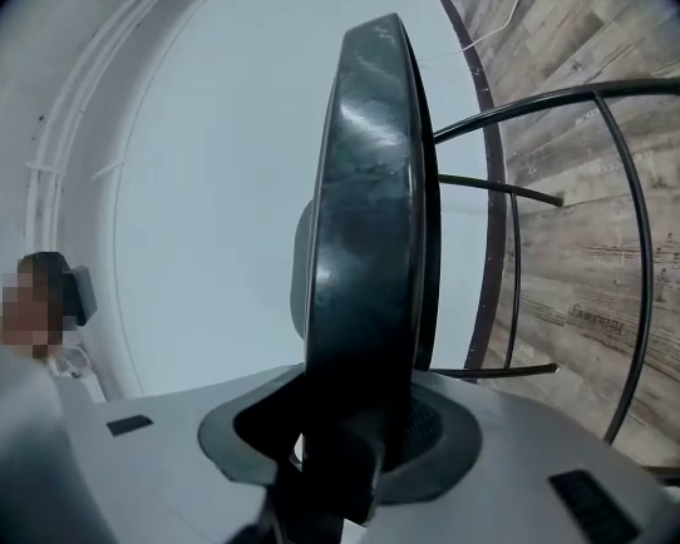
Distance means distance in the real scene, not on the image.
What is the direct line distance between pixel x=191, y=290 and pixel x=488, y=138?
1339 millimeters.
What is the direct line distance between pixel x=299, y=110 and pixel x=501, y=159?
772 millimeters.
What is the direct line distance between pixel x=287, y=345 and pixel x=354, y=329?
679 millimeters.
What is the depth value of pixel x=299, y=110?
584 millimeters.
Can you tell how far pixel x=454, y=146 is from the camera?
517 millimeters.
Let me know the depth of pixel x=501, y=159.
499 millimeters.
